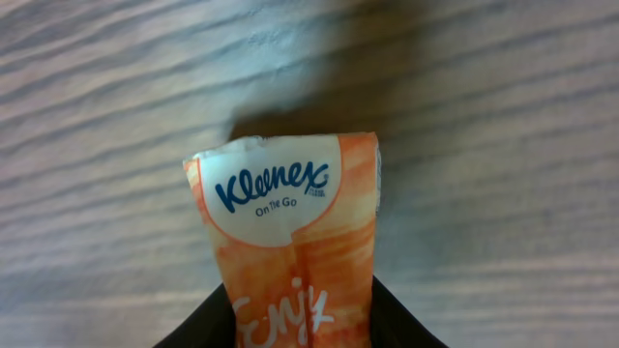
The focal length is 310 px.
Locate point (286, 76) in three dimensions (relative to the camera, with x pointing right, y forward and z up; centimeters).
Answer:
(-0.6, 9.7, 3.0)

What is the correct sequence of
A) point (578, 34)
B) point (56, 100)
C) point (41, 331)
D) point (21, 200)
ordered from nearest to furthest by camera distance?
point (578, 34), point (56, 100), point (21, 200), point (41, 331)

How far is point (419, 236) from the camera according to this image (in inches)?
4.68

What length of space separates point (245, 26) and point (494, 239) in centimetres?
11.5

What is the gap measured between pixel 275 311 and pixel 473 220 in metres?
0.083

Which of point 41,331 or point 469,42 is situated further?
point 41,331

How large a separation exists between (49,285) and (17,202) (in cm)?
4.7

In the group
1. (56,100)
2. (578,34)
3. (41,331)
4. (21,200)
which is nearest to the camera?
(578,34)

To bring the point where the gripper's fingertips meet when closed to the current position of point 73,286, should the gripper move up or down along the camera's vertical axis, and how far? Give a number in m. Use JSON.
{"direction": "down", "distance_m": 0.019}

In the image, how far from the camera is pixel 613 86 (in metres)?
0.091

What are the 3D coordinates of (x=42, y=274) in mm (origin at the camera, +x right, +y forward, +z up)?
(-123, 145, -47)

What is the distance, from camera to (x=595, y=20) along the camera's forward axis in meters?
0.084

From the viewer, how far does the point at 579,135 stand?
98 mm

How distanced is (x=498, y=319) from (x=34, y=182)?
7.87 inches

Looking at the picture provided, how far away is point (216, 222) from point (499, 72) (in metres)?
0.090

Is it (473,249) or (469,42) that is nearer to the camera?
(469,42)

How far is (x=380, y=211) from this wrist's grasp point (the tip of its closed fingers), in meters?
0.040

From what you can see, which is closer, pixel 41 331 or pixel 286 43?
pixel 286 43

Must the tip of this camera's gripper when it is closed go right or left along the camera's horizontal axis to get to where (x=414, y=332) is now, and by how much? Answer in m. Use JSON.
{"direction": "right", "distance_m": 0.021}

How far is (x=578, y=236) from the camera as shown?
11.4 cm

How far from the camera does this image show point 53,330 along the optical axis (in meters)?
0.163

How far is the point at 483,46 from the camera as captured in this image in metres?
0.089

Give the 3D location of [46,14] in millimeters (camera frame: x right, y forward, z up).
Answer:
(-79, 94, 48)

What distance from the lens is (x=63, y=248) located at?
0.448 ft

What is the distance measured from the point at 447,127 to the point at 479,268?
0.062 meters

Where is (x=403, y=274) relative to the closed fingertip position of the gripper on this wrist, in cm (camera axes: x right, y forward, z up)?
(4.0, 3.3, -0.7)

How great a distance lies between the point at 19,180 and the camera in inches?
4.81
